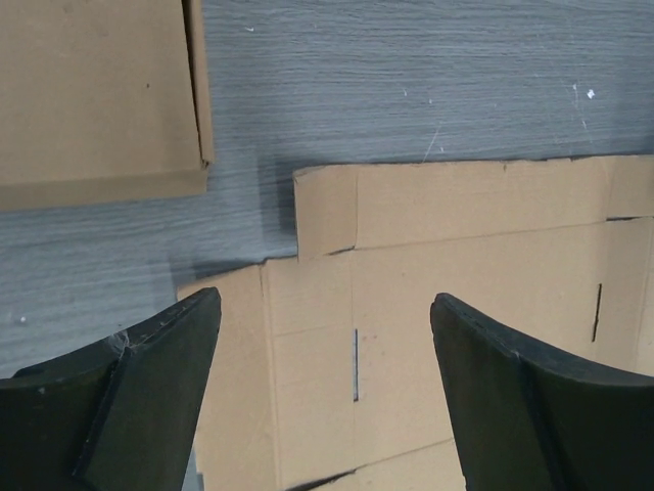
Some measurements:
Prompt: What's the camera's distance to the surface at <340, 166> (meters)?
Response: Around 0.268 meters

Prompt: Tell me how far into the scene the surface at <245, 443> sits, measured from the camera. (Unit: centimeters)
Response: Around 28.3 centimeters

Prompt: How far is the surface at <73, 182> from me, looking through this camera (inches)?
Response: Around 6.6 inches

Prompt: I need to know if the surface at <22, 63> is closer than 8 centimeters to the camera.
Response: No

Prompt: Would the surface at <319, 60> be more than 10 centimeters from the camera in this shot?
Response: Yes

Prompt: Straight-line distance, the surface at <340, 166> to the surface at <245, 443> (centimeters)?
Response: Around 20.5 centimeters

